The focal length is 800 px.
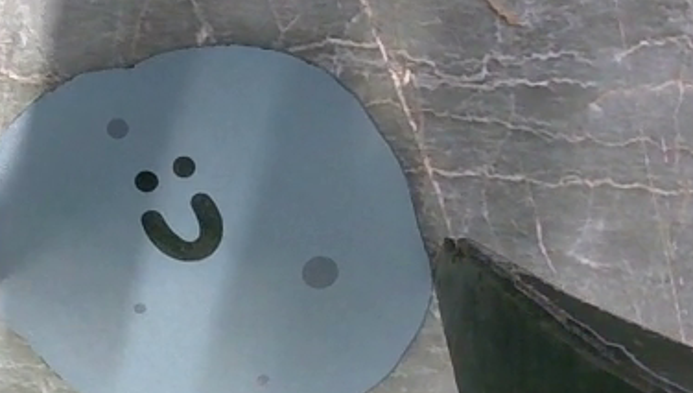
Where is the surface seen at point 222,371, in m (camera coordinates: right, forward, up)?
(-0.026, 0.163, -0.036)

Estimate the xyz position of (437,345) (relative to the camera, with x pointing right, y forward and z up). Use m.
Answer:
(0.018, 0.169, -0.030)

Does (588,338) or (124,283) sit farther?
(124,283)

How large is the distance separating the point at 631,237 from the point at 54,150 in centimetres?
11.2

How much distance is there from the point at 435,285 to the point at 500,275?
1.50 inches

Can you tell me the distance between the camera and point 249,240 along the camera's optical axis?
0.499 feet

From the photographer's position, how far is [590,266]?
16.6cm

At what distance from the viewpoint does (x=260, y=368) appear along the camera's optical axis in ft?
0.536

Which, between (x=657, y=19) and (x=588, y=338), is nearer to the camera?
(x=588, y=338)

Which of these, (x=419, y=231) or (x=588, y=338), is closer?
(x=588, y=338)

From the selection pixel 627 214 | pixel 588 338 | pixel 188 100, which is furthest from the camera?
pixel 627 214

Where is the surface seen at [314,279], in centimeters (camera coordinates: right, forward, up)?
(-0.7, 15.7, -1.6)

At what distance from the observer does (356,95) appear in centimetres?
14.7

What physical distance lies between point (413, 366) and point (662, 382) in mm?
86

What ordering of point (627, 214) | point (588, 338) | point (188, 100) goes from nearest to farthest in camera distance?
point (588, 338) → point (188, 100) → point (627, 214)

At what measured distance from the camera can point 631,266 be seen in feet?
0.549

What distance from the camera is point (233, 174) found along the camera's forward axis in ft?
0.482

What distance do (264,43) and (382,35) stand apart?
2.1 cm

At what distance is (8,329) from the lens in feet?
0.507

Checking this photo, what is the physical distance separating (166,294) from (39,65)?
1.98 inches

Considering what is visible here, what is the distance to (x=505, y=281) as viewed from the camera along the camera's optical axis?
12.3 cm

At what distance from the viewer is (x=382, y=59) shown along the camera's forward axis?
14.5 cm
